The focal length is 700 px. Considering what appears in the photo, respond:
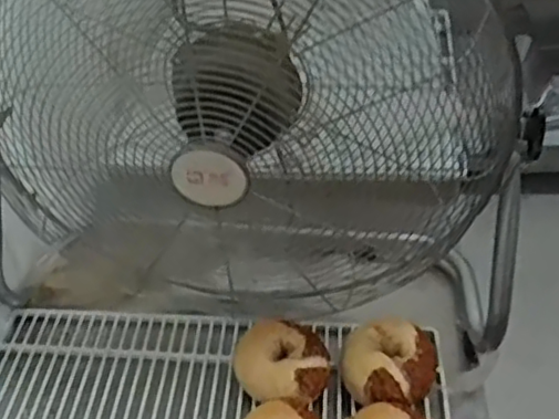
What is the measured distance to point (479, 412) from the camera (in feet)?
2.522

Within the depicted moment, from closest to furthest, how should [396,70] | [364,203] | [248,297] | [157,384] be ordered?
[396,70], [157,384], [248,297], [364,203]

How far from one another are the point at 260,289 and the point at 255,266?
0.053m

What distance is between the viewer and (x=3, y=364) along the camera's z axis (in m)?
0.844

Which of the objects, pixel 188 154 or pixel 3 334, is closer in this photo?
pixel 188 154

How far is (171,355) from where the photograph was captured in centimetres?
85.4

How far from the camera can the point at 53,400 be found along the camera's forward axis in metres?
0.807

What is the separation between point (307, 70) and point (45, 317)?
1.565 feet

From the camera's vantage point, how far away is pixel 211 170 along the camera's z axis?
2.142ft

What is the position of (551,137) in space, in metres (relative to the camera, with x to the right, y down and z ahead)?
(0.706, -0.190, 1.919)

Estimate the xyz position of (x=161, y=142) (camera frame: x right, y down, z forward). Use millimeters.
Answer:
(-111, -63, 645)

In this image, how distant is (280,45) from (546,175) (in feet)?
4.597

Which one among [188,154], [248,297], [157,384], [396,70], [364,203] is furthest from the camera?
[364,203]

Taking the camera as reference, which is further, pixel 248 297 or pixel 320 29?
pixel 248 297

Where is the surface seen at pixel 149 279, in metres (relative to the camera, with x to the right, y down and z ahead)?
(-0.168, 0.090, 0.897)

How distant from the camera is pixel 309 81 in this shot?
734mm

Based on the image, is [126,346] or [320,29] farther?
[126,346]

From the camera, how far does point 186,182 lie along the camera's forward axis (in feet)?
2.178

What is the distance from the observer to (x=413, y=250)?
927mm

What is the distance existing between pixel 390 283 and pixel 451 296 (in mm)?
77

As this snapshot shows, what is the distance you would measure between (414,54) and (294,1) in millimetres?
130

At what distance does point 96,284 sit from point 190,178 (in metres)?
0.318

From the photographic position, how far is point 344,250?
96.5 cm
